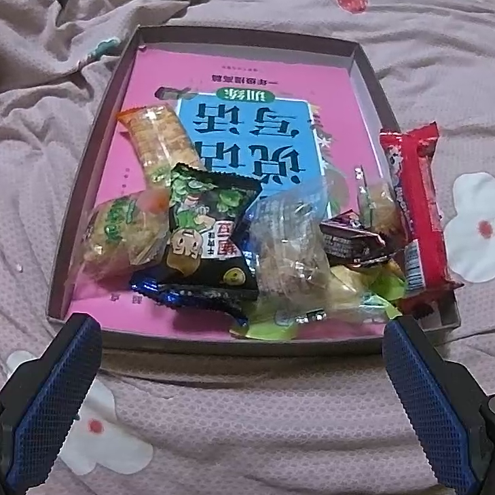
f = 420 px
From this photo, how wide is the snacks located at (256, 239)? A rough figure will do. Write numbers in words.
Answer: four centimetres
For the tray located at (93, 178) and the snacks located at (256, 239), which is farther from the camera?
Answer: the tray
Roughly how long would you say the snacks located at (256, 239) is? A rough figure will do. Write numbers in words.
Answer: seven centimetres
